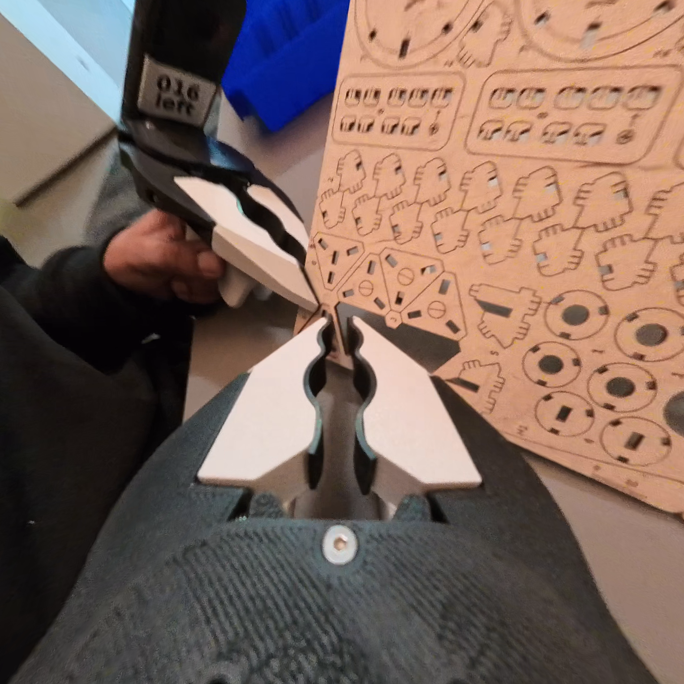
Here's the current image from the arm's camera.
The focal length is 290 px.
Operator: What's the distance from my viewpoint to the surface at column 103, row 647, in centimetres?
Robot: 3.9 centimetres
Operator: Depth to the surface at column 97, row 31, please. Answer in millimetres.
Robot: 3098 millimetres
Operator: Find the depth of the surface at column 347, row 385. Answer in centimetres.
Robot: 17.2 centimetres
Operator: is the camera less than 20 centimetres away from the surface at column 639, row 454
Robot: yes
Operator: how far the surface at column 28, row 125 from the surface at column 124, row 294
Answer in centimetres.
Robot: 447.3 centimetres
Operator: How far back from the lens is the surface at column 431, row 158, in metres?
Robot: 0.107 metres
